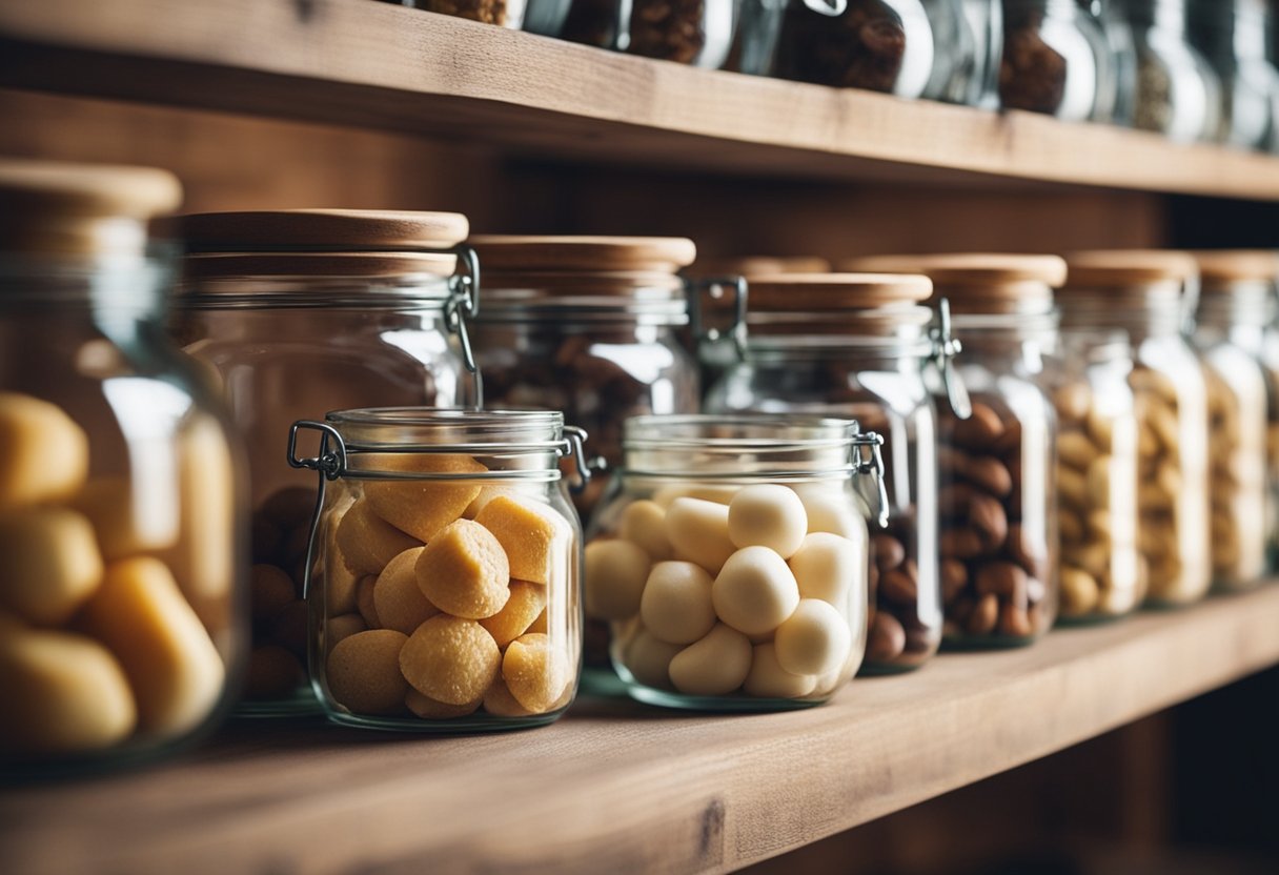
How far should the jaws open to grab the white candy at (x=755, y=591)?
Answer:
2.9cm
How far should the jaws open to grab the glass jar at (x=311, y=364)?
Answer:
10.9cm
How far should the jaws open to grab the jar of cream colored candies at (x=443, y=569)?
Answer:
9.2cm
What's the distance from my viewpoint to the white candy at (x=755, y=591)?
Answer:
86.9cm
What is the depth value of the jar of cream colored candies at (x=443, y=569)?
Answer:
81.0cm
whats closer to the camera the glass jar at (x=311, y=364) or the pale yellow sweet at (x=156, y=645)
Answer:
the pale yellow sweet
